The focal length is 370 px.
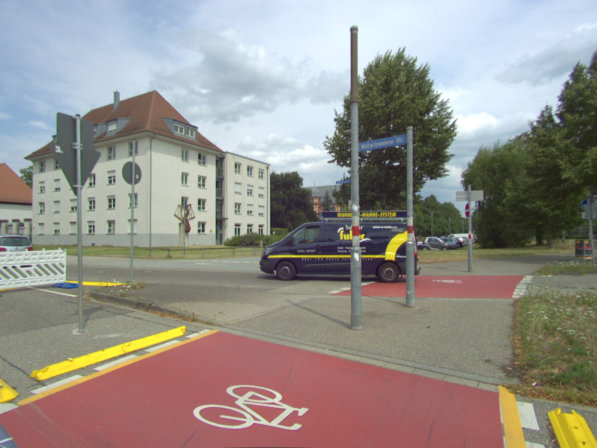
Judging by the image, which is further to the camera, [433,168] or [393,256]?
[433,168]

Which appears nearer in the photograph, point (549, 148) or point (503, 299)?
point (503, 299)

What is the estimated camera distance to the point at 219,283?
1155cm

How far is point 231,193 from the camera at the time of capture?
49217 millimetres

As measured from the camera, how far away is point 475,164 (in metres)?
38.8

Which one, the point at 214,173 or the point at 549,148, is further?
the point at 214,173

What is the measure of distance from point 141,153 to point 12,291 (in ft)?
100

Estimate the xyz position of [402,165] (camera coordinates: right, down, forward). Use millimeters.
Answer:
(6242, -3449, 23043)

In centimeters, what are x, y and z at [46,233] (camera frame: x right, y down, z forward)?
(-3281, 128, 4607)

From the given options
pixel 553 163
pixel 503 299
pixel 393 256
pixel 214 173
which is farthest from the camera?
pixel 214 173

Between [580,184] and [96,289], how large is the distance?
21576 mm

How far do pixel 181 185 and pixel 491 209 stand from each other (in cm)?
3332

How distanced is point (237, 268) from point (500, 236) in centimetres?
3216

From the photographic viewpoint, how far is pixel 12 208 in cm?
6035

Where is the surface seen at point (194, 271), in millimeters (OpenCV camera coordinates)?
(-4619, 2051, 16137)

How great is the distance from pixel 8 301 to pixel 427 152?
61.6 feet

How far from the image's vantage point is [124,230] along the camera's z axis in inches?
1521

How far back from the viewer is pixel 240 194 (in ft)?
168

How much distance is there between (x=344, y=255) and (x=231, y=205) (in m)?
38.7

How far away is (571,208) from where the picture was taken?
101ft

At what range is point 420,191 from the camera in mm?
21582

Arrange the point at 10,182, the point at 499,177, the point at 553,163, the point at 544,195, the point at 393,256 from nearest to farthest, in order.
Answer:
the point at 393,256, the point at 553,163, the point at 544,195, the point at 499,177, the point at 10,182

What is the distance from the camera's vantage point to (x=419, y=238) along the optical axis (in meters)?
12.0
